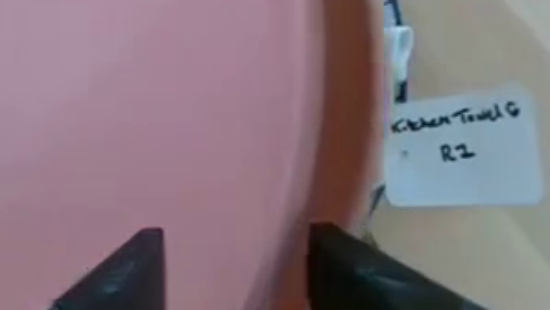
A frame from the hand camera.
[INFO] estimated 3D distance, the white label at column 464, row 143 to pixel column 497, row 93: 2cm
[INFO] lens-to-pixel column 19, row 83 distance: 18cm
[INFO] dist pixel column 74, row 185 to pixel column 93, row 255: 2cm
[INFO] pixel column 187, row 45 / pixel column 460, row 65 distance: 13cm
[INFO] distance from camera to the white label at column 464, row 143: 21cm
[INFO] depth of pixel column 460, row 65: 24cm
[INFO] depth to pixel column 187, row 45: 14cm
